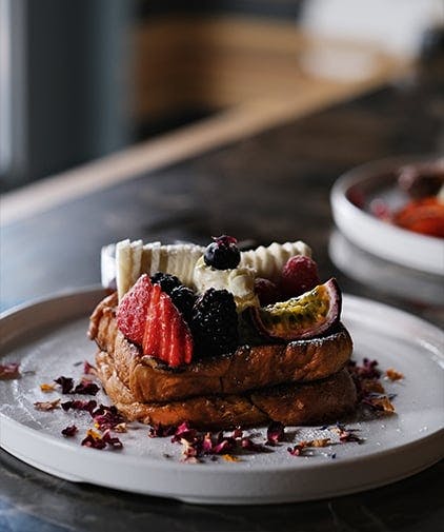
How long is the blackberry at (215,323) in reality? Answer in a sentence.
=> The real-world length of the blackberry at (215,323) comes to approximately 2.9 cm.
Find the distance between the passion fruit half and the camera. Answer in a sentence.
=> Along the camera's viewing axis, the passion fruit half is 83.9 cm out.
So which is larger, the sliced strawberry at (155,323) or else the toasted bread crust at (217,368)? Answer in a sentence.
=> Physically, out of the toasted bread crust at (217,368) and the sliced strawberry at (155,323), the larger is the toasted bread crust.
width of the blackberry at (215,323)? Answer in a sentence.
=> In reality, the blackberry at (215,323) is 2.0 cm wide.
